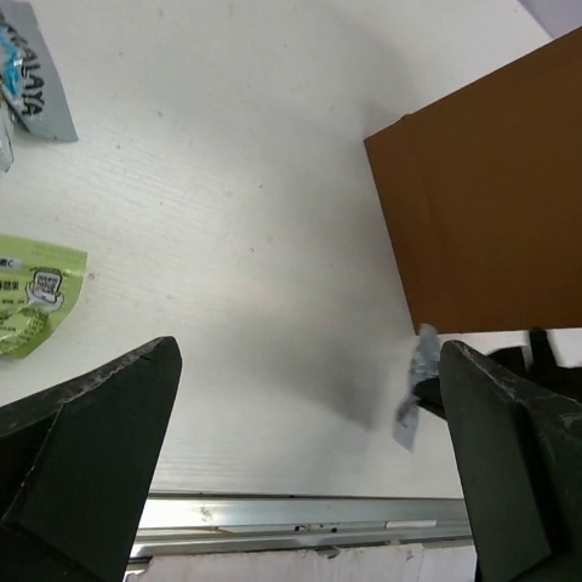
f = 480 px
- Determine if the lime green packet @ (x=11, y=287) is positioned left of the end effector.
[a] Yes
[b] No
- a
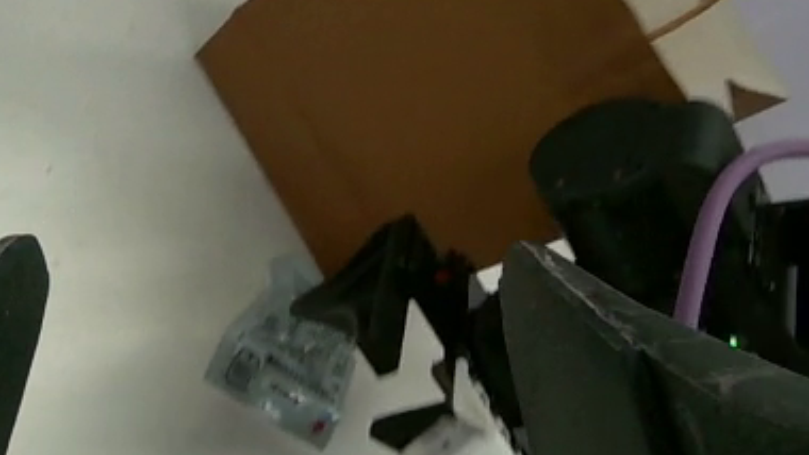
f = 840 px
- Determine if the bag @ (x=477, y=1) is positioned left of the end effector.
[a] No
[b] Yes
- a
